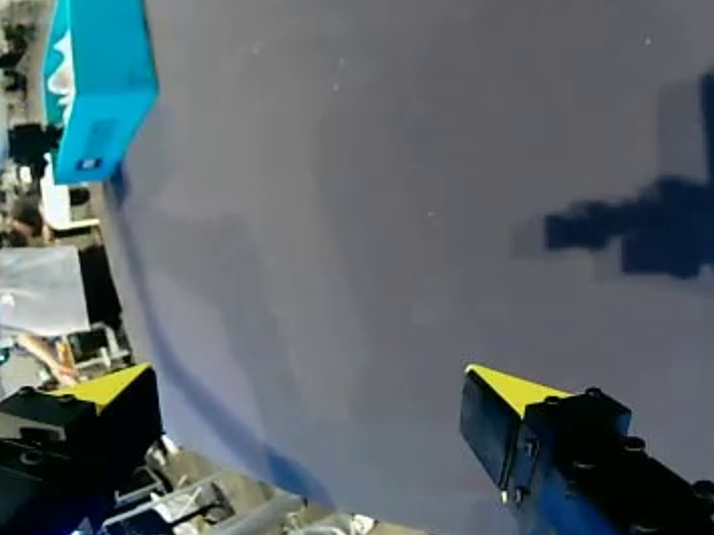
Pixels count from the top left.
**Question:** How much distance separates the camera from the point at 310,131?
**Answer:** 365 mm

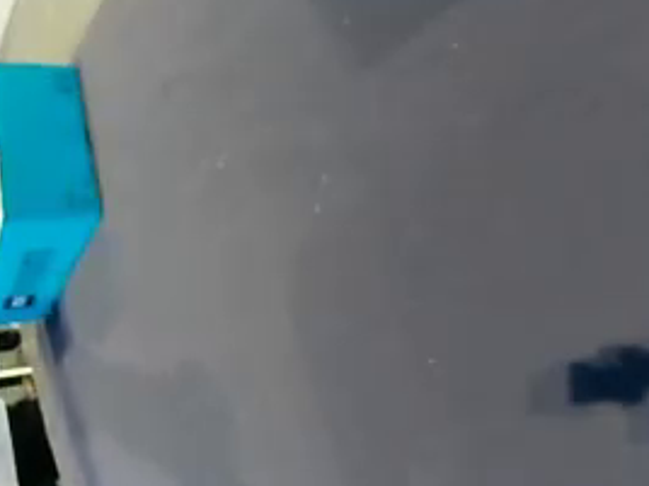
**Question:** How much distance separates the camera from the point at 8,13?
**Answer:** 4768 mm

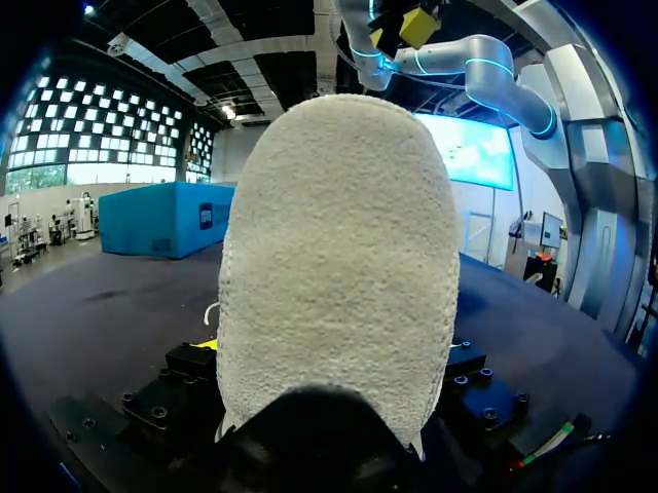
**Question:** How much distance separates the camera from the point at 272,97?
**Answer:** 4473 mm

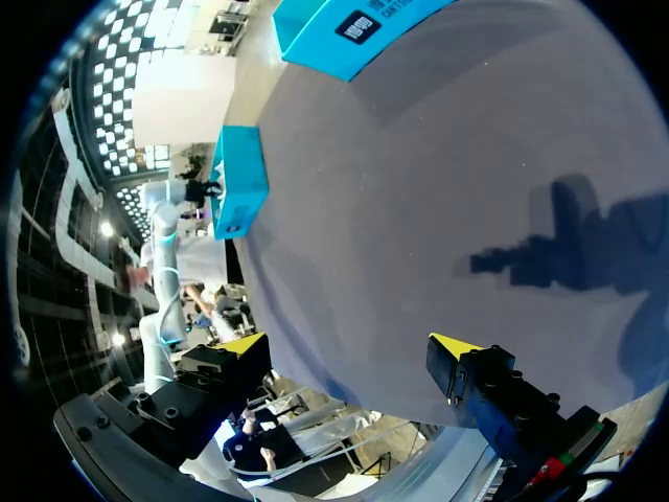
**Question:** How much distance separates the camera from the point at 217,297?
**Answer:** 3694 mm

